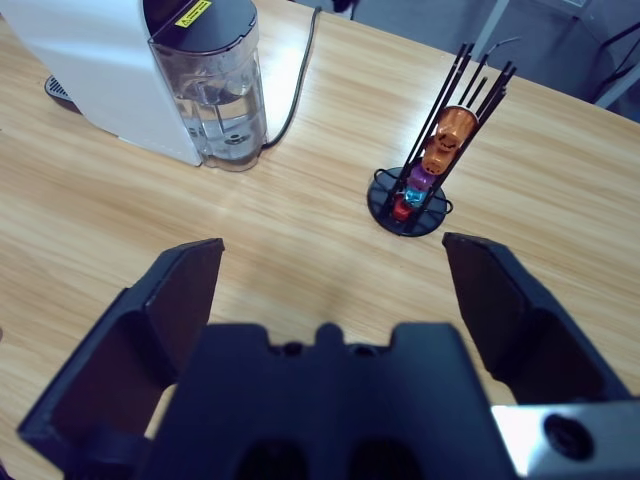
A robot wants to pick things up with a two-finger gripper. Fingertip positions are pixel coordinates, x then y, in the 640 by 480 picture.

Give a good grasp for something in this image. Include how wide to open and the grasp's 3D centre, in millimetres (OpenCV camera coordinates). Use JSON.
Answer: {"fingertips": [[430, 83], [498, 122]], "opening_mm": 70, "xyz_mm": [122, -136, 265]}

